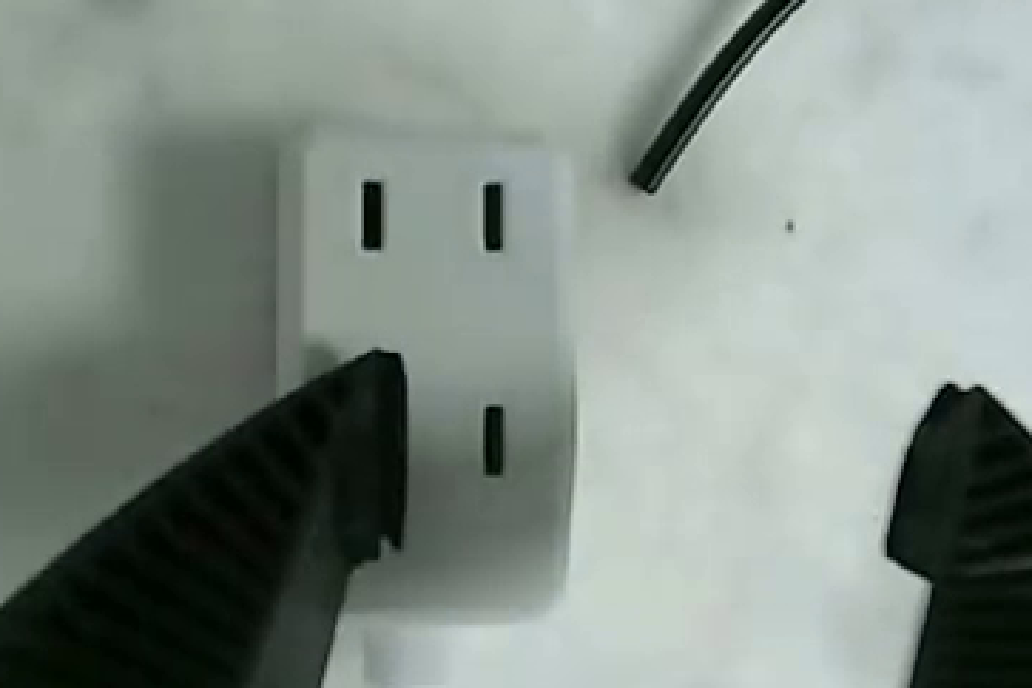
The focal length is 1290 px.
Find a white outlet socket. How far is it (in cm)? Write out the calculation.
Pixel: (444, 299)
Edge pixels: (425, 137), (425, 621)
Apparent size = 621 - 137 = 484 px
Physical size ≈ 5.1 cm
Depth = focal length · physical size / apparent size = 1290 · 5.1 / 484 = 13.6 cm
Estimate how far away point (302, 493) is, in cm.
10.9
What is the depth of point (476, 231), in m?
0.140
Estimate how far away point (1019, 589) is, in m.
0.096
